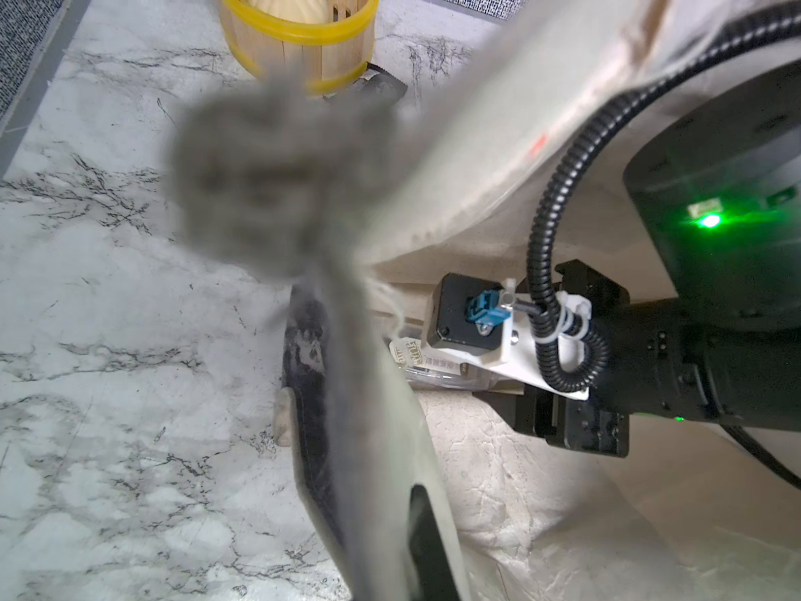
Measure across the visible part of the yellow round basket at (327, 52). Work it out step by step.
Physical span ≈ 14.4 cm
Edges: (229, 46), (372, 46)
Span in pixels = 372 − 229 = 143 px
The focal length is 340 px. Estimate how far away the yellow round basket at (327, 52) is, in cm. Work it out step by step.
Depth = focal length × physical span ÷ span in pixels = 340 × 14.4 ÷ 143 = 34.2 cm
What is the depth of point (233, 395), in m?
0.268
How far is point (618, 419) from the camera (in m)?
0.173
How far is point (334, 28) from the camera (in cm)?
31.4
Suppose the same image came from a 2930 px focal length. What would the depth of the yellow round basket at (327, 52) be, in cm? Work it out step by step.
Depth = focal length × physical span ÷ span in pixels = 2930 × 14.4 ÷ 143 = 295.0 cm
